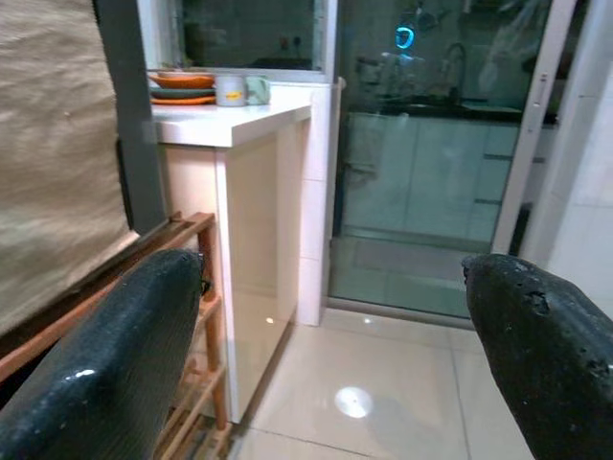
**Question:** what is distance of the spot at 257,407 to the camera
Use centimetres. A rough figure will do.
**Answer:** about 104 centimetres

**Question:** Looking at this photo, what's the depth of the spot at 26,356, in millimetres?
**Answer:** about 380 millimetres

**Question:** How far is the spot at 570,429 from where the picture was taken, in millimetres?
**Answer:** about 65 millimetres

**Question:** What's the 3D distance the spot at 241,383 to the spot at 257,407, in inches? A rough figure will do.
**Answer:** about 7 inches

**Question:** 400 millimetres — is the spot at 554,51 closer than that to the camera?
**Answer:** no

